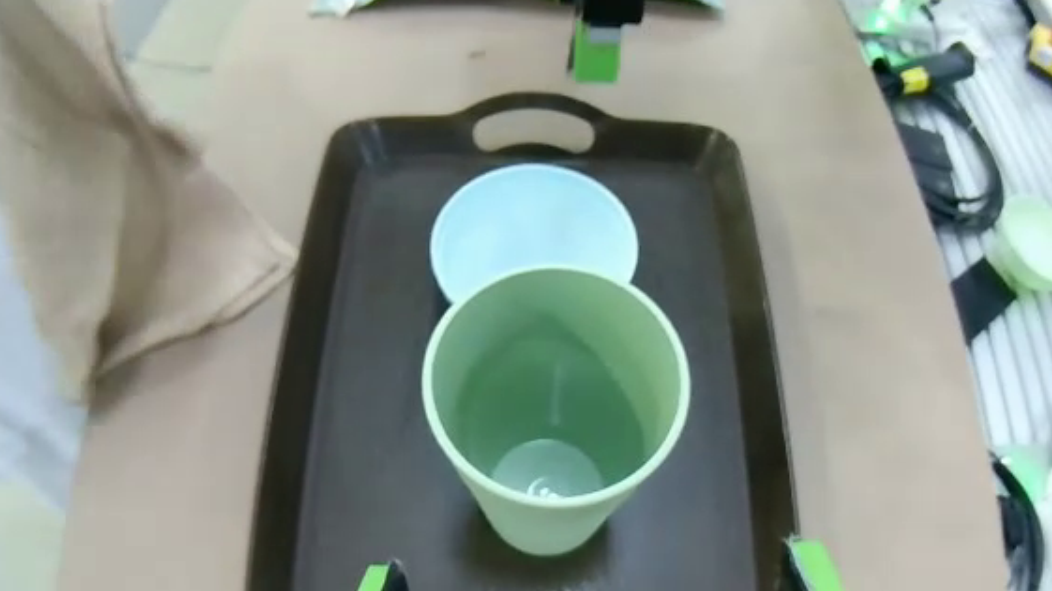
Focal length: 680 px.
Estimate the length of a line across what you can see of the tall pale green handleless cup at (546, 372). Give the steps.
True size ≈ 8.7 cm
Edge pixels: (489, 285), (629, 498)
Size in the image = √((629 − 489)² + (498 − 285)²) = 255 px
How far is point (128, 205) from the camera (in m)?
0.350
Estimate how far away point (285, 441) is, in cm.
35.8
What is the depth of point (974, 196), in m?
0.672
